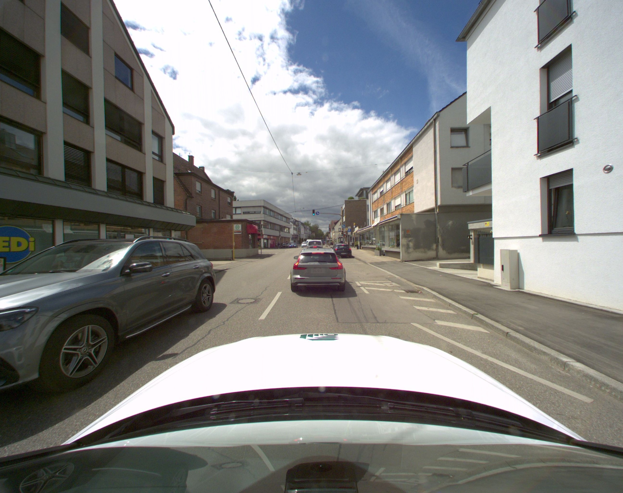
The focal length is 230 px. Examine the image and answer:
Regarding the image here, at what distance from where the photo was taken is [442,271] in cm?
1132

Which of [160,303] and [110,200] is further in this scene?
[110,200]

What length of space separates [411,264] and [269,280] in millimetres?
9291

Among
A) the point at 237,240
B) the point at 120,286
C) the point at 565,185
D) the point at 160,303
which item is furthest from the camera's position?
the point at 237,240

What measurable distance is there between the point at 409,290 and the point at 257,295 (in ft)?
16.8

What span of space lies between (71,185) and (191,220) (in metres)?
8.30

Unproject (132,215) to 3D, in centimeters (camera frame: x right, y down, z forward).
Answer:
(-963, -155, 1226)

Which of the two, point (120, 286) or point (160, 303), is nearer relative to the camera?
point (120, 286)

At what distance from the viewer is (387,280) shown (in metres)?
10.1

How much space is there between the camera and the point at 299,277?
7319 millimetres

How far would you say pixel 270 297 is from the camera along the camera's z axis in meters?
7.04

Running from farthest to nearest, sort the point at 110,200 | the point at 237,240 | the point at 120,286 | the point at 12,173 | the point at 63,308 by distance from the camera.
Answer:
the point at 237,240, the point at 110,200, the point at 12,173, the point at 120,286, the point at 63,308

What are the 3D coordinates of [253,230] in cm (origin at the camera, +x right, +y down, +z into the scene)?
(-723, -173, 2692)

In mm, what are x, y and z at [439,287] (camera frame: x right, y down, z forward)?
(4078, 1364, 7678)

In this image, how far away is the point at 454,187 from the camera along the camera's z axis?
16081 millimetres

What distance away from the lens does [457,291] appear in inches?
275

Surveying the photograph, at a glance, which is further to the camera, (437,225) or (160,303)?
(437,225)

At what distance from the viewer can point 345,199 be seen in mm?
54697

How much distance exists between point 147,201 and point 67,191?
5.75 metres

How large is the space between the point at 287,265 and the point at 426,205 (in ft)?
38.5

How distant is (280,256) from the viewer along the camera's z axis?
26682 millimetres

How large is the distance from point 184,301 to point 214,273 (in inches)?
57.6

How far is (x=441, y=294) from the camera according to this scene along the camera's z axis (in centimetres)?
682
